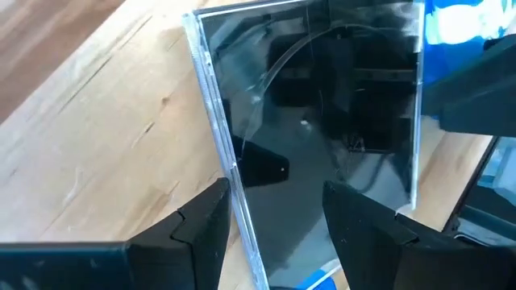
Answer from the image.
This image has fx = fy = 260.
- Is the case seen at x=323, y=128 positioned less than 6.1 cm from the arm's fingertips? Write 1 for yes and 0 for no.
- 1
